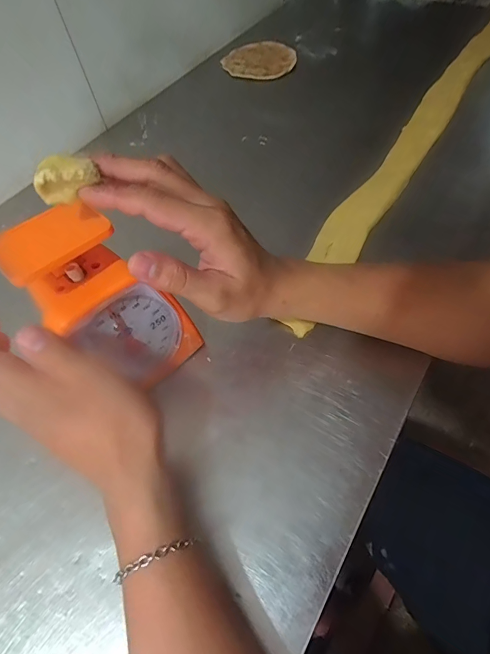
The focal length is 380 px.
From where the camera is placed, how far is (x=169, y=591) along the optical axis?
8.66 inches

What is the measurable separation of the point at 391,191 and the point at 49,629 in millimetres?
551

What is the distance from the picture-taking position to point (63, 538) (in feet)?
0.995

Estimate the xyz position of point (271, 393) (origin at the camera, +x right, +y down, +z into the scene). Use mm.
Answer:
(25, 62, 356)

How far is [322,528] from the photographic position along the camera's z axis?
11.55 inches

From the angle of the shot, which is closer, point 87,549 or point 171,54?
point 87,549

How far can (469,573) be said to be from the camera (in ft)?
1.513

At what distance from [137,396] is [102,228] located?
0.125 meters

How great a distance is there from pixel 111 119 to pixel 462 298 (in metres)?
0.597

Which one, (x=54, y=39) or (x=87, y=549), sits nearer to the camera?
(x=87, y=549)

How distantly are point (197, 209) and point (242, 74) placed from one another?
572 millimetres

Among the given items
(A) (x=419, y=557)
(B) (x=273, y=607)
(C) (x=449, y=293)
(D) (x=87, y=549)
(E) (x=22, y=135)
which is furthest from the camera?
(E) (x=22, y=135)

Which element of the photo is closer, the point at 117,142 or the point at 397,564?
the point at 397,564

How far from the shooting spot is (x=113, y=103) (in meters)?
0.612

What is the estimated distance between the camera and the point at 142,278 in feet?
0.822

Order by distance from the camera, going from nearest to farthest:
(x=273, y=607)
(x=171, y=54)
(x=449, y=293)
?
(x=273, y=607), (x=449, y=293), (x=171, y=54)

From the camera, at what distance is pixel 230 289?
0.280 meters

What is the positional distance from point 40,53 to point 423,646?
92.2 cm

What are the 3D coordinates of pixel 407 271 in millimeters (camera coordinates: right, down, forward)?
(143, -49, 335)

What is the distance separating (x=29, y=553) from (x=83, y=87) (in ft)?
2.017

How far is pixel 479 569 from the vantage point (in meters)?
0.459

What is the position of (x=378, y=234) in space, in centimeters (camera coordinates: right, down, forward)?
(18.9, -13.2, 54.0)

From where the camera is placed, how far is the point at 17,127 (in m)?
0.558
